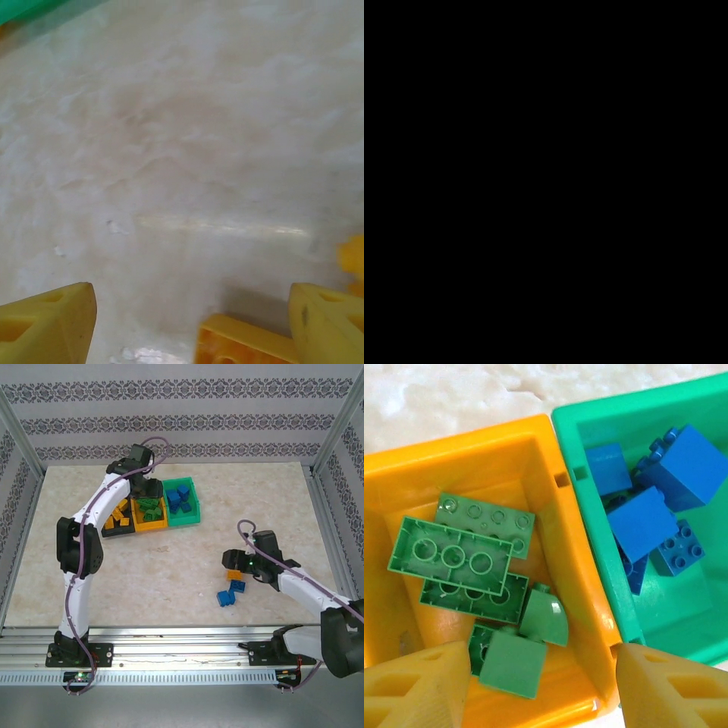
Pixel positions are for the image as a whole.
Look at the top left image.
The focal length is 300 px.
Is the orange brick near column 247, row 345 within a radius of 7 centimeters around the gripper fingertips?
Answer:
Yes.
